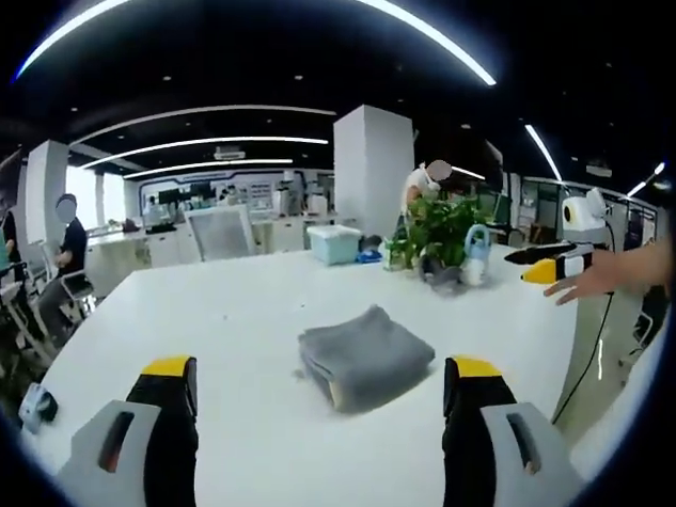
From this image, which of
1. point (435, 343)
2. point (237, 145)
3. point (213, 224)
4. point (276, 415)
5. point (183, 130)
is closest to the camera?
point (276, 415)

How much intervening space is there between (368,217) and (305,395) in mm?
3379

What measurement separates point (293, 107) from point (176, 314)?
4115mm

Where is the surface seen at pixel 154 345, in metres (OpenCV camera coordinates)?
(-0.385, 0.193, 0.329)

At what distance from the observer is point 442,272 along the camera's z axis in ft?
2.056

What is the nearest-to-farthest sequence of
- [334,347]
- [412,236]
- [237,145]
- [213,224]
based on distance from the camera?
1. [334,347]
2. [412,236]
3. [213,224]
4. [237,145]

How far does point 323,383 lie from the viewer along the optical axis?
0.304 m

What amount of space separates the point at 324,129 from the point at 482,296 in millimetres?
5247

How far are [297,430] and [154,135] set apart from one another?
549.3 centimetres

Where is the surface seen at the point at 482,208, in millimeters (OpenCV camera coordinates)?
(530, -166, 697)

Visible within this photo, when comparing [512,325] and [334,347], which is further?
[512,325]

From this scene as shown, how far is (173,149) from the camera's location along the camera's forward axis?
4218 mm

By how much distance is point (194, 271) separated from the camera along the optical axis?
0.806m

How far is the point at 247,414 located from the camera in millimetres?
230

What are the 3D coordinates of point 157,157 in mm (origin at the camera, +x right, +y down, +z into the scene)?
(-4849, -2650, 4248)

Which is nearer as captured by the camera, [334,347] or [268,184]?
[334,347]

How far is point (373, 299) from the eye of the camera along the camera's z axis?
0.616 metres

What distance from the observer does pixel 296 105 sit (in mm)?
3360

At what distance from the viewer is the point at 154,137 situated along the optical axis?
3.151 meters

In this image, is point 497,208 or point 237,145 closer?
point 497,208

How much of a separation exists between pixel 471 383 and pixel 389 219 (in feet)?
12.309

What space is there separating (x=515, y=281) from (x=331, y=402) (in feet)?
2.802

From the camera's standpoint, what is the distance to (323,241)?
0.928 meters
